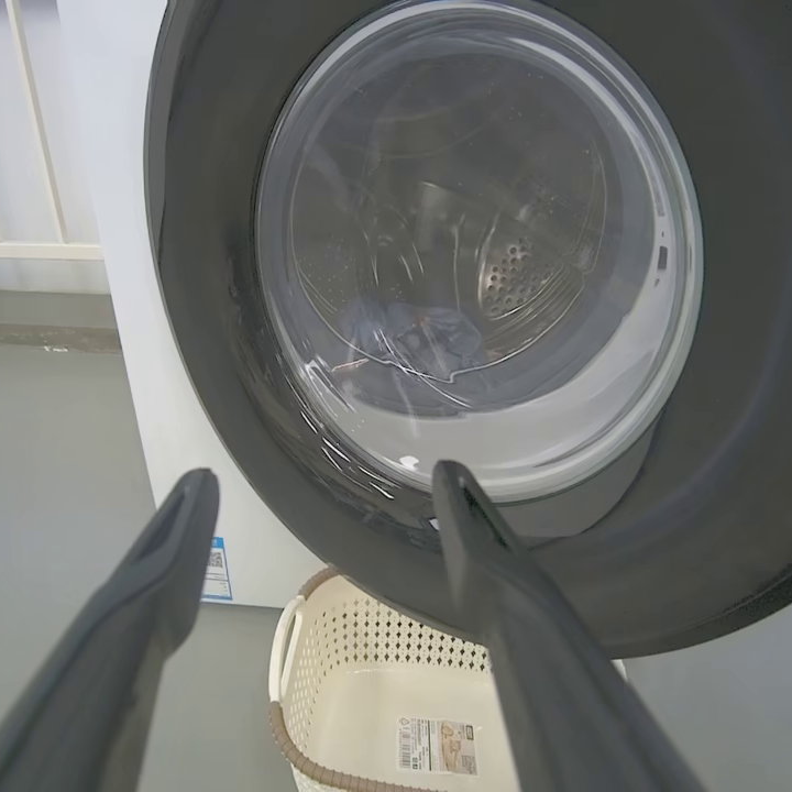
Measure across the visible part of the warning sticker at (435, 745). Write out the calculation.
Real size ≈ 7.1 cm
Opposite edges: (399, 743), (474, 748)
Apparent size = √((474 - 399)² + (748 - 743)²) = 75 px
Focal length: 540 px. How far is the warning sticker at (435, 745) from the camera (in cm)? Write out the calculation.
Depth = focal length · real size / apparent size = 540 · 7.1 / 75 = 51.1 cm
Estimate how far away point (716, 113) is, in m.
0.32
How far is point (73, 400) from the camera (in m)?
0.98
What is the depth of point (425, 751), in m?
0.49
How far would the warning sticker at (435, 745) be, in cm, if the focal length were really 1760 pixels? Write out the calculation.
Depth = focal length · real size / apparent size = 1760 · 7.1 / 75 = 166.6 cm
